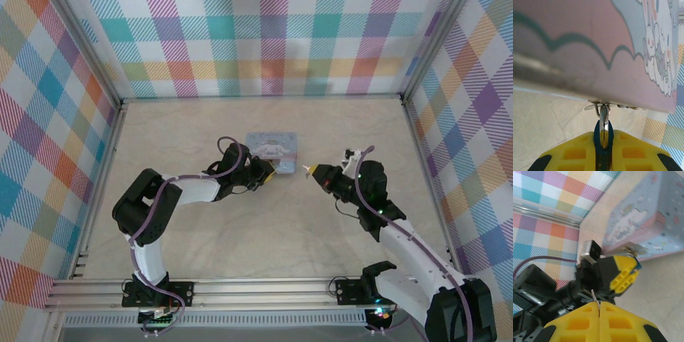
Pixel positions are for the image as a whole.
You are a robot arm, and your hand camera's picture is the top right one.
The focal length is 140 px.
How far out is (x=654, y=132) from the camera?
0.614 meters

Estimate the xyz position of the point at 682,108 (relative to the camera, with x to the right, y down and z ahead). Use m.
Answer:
(0.353, 0.098, 0.571)

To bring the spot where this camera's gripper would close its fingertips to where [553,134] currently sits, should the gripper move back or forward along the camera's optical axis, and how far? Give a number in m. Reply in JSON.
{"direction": "forward", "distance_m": 0.059}

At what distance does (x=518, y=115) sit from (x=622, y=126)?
267mm

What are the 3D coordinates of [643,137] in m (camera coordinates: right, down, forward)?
(0.209, 0.238, 0.633)

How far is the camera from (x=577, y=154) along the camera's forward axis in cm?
7.0

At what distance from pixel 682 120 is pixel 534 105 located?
61.4 centimetres

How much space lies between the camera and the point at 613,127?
0.294 metres

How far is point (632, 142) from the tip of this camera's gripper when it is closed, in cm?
2.5

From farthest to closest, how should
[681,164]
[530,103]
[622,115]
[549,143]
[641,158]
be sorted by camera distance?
1. [681,164]
2. [622,115]
3. [549,143]
4. [530,103]
5. [641,158]

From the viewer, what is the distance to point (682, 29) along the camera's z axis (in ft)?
2.007

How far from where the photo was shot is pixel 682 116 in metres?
0.567

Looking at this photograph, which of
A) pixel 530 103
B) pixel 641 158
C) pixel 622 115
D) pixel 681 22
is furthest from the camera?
pixel 681 22

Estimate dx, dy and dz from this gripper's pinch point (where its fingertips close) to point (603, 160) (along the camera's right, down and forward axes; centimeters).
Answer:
(-0.1, 0.3, -2.1)

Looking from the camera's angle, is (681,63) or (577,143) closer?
(577,143)

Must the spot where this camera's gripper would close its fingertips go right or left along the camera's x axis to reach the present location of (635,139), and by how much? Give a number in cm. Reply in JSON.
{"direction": "right", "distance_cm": 1.7}

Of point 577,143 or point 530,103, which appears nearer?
point 577,143

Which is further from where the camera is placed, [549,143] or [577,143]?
[549,143]

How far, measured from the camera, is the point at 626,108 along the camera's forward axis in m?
0.338

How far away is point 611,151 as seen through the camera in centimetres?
6.9

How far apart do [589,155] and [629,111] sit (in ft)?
1.004

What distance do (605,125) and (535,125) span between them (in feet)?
0.272

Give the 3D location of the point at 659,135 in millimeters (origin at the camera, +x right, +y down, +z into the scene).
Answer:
(270, 218, 602)

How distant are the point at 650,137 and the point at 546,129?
1.935ft

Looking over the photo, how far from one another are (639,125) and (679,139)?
0.718 feet

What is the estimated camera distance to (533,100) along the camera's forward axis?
0.123m

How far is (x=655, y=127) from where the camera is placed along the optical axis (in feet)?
2.018
